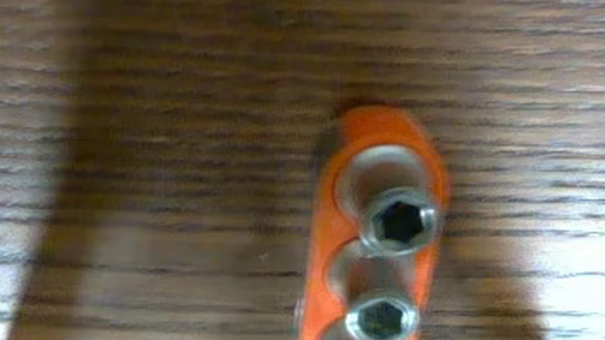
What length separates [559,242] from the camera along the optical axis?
86mm

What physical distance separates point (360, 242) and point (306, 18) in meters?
0.029

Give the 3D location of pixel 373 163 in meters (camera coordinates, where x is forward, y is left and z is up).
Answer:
(0.065, -0.008, 0.001)

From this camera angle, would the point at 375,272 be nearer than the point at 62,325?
Yes

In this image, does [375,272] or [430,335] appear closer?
[375,272]

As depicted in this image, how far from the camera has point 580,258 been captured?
8.7 cm

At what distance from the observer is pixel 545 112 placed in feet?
0.255

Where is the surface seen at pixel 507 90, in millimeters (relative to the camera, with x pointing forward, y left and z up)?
(77, -28, 11)

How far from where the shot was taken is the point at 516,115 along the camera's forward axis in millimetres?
78

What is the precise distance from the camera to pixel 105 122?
0.077 m

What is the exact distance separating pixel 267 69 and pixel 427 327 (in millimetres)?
50

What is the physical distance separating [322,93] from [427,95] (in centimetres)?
1.4

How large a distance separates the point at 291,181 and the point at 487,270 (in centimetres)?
3.4

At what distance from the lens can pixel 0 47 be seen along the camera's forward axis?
2.86 inches

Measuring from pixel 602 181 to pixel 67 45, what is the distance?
0.254 ft

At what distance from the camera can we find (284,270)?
0.087 metres

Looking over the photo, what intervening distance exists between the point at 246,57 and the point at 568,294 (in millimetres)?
63

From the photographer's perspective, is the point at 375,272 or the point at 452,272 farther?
the point at 452,272

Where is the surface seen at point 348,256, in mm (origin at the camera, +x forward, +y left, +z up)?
(69, -6, -11)

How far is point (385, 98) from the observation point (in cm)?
7.7

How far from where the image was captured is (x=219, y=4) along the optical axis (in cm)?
7.1
